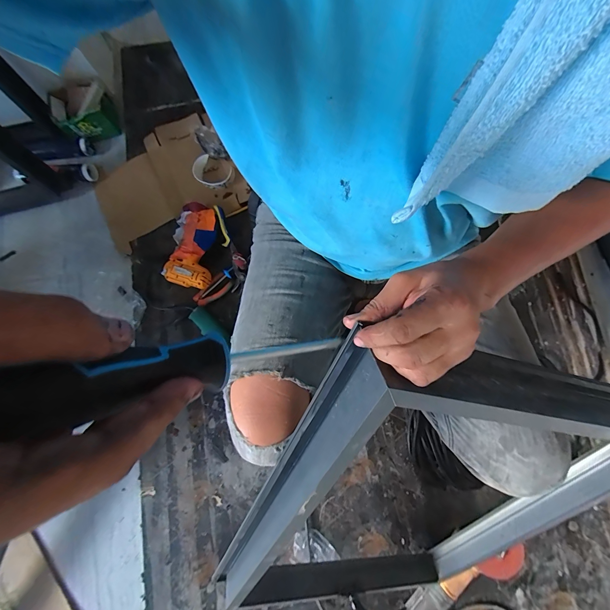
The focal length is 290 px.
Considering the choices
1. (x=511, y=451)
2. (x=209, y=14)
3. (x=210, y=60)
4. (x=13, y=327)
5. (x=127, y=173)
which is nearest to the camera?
(x=13, y=327)

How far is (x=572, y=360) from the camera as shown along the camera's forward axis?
74.1 centimetres

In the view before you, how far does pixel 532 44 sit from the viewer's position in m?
0.14

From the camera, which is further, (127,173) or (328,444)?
(127,173)

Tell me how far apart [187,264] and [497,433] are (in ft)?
2.37

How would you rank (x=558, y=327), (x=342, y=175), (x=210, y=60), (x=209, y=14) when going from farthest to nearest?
1. (x=558, y=327)
2. (x=342, y=175)
3. (x=210, y=60)
4. (x=209, y=14)

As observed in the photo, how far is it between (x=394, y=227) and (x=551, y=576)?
910 mm

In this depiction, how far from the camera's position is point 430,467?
0.70m

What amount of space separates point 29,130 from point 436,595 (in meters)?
1.58

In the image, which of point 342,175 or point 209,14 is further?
point 342,175

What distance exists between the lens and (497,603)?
657 millimetres

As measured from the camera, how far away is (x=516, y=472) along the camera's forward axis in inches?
12.90

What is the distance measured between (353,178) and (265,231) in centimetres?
19.3

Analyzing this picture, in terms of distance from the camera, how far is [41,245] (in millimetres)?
843

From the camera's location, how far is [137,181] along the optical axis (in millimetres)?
838

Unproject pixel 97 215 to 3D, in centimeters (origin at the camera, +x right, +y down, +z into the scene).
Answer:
(-65.0, -27.9, 91.2)

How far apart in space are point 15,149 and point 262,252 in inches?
36.25

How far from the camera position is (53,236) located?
2.807 ft

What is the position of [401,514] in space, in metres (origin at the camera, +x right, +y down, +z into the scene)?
(0.230, 0.500, 0.697)

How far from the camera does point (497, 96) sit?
15.6 cm

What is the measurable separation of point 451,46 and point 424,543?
889mm

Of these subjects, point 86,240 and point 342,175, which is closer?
point 342,175

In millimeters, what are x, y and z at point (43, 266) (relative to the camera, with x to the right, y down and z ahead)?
(-739, -108, 825)
